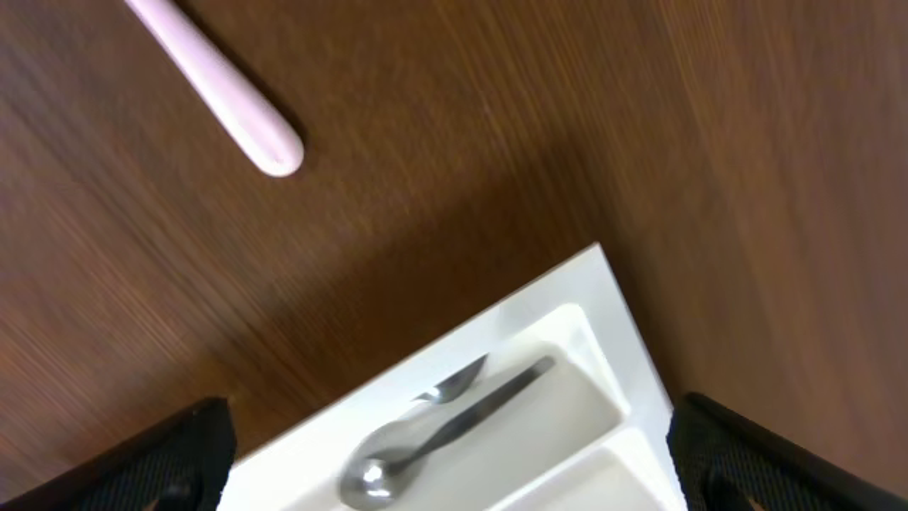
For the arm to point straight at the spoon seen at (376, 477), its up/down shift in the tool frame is 5.6in down.
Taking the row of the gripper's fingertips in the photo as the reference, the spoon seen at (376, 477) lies below it.
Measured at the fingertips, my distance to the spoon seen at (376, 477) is 7.0in.
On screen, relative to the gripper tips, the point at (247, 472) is lower.
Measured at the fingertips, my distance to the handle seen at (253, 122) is 6.4in.
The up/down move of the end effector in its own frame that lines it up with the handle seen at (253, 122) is 1.5in up.
